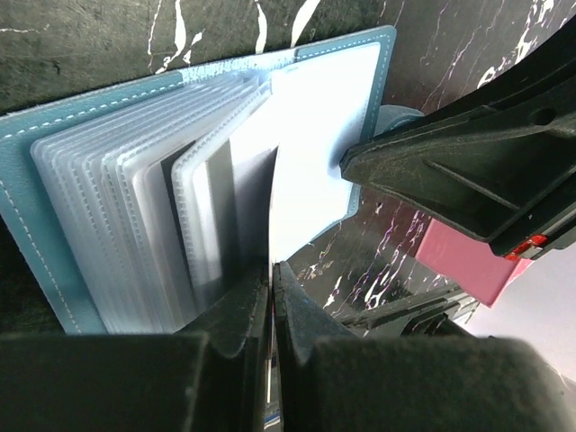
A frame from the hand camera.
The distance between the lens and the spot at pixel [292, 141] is 15.7 centimeters.
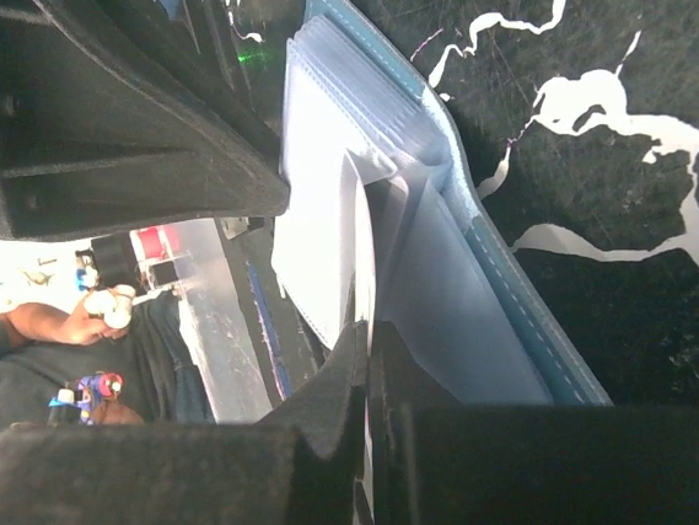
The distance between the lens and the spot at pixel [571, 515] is 2.9 centimeters.
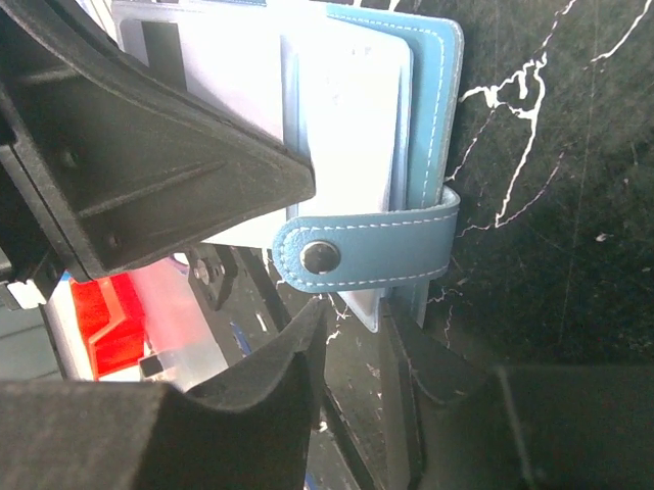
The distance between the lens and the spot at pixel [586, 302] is 9.8 centimeters.
